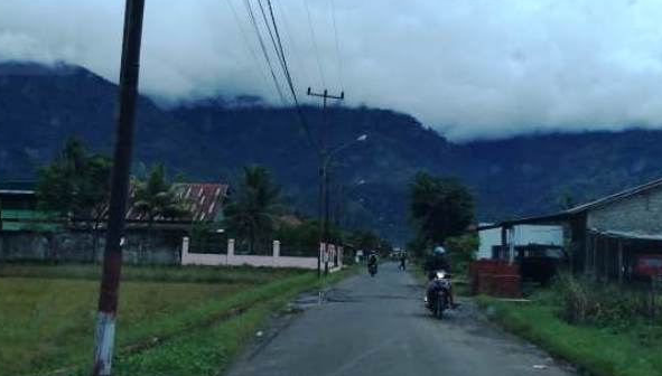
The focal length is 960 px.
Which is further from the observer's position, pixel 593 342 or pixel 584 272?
pixel 584 272

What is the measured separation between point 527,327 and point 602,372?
6.91 metres

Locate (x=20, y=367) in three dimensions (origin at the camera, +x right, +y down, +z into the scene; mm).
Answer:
(-4416, 2559, 13594)

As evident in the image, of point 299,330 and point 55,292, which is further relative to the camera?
point 55,292

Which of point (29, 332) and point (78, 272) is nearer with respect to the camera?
point (29, 332)

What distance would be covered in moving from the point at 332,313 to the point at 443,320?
3246mm

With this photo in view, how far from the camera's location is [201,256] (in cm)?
6278

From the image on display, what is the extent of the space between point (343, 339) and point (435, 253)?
7967mm

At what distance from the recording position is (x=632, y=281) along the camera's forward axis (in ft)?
119

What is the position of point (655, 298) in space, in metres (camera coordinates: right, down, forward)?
(6.79, 2.31, 20.28)

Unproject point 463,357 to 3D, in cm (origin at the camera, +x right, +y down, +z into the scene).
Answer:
(216, 278, 1581)

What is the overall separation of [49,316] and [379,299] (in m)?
14.6

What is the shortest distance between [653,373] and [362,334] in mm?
7628

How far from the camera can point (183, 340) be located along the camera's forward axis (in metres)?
16.7

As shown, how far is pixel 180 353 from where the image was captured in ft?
48.2

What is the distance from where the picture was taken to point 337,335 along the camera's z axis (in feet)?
63.9

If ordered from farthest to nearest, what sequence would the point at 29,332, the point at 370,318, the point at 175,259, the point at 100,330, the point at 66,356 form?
the point at 175,259
the point at 370,318
the point at 29,332
the point at 66,356
the point at 100,330

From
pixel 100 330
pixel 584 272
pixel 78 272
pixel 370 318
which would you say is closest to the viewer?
pixel 100 330

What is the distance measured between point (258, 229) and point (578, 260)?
35.6 metres

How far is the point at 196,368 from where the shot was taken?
13350 mm

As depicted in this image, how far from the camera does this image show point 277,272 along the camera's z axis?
58.5 meters

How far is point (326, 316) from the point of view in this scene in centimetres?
2504

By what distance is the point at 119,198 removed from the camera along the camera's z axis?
435 inches
